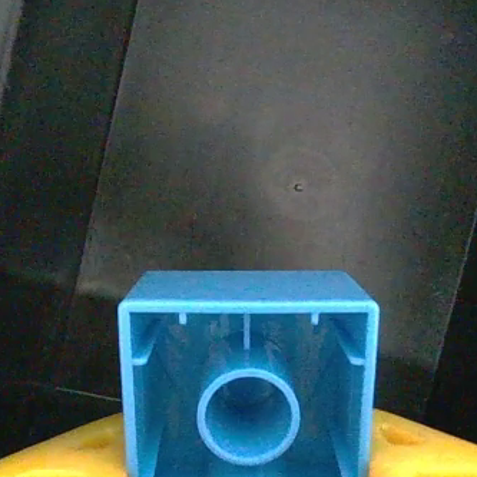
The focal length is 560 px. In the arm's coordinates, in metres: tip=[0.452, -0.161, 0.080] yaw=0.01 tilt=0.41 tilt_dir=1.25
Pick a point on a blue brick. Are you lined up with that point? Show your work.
Blue brick: pixel (249, 403)
Spot straight below the gripper: (245, 443)
Error right in the image ≈ 0.000 m
Error up in the image ≈ 0.009 m
Image right, in the arm's axes = (cos(yaw), sin(yaw)) = (cos(0.01), sin(0.01)) = (1.000, 0.010)
Image up, in the arm's axes = (-sin(yaw), cos(yaw)) = (-0.010, 1.000)
Move = error right * image right + error up * image up = 0.000 * (1.000, 0.010) + 0.009 * (-0.010, 1.000) = (0.000, 0.009) m
Goal = tip + move = (0.452, -0.161) + (0.000, 0.009) = (0.452, -0.152) m
Distance to move = sqrt(0.000^2 + 0.009^2) = 0.009 m
Lined up (within 0.02 m)? 0.009 < 0.02, so yes
